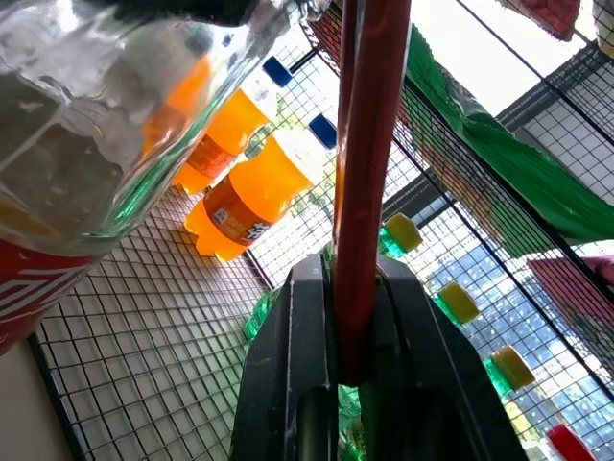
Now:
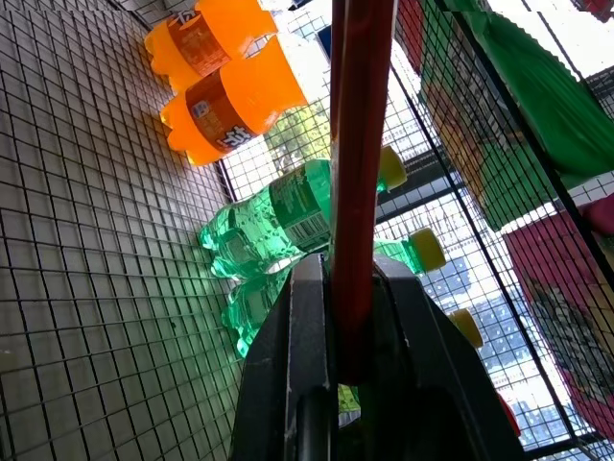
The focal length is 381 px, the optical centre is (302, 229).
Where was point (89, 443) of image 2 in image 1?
out of view
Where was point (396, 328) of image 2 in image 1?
on the gripper
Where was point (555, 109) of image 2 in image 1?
[544, 192]
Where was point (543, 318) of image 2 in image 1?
[588, 338]
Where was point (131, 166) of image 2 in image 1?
[175, 289]
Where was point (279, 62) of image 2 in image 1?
[281, 159]
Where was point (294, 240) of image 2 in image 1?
hidden
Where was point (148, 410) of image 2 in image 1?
out of view
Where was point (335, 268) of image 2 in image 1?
on the gripper
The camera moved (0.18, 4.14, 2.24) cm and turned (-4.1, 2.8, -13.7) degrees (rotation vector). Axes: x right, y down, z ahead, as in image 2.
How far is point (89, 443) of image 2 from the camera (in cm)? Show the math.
Same point in image 1: out of view, so can't triangulate
Estimated depth ~ 14.1 cm
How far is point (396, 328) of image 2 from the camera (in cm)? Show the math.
Same point in image 1: it moves with the camera, so can't triangulate
Estimated depth ~ 6.5 cm
